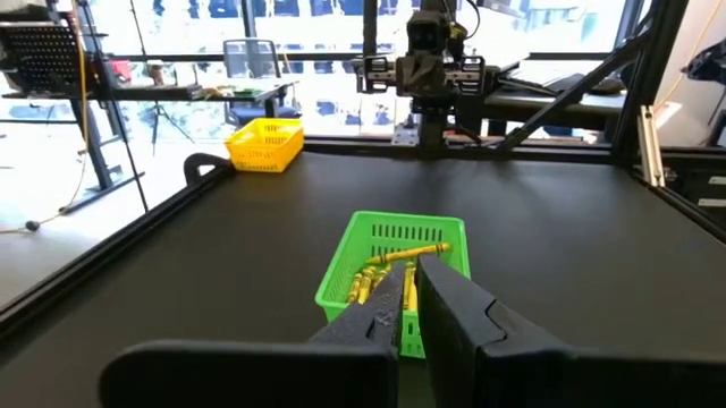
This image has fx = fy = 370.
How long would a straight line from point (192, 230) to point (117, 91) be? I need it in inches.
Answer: About 81.6in, straight-line.
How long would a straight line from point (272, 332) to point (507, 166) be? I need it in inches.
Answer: About 21.5in, straight-line.
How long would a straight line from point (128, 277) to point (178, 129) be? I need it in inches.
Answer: About 130.2in, straight-line.
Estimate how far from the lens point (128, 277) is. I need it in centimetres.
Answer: Somewhere near 38.4cm.
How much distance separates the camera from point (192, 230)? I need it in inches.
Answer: Close to 18.7in.
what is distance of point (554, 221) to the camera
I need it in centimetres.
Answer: That's 49.5cm.
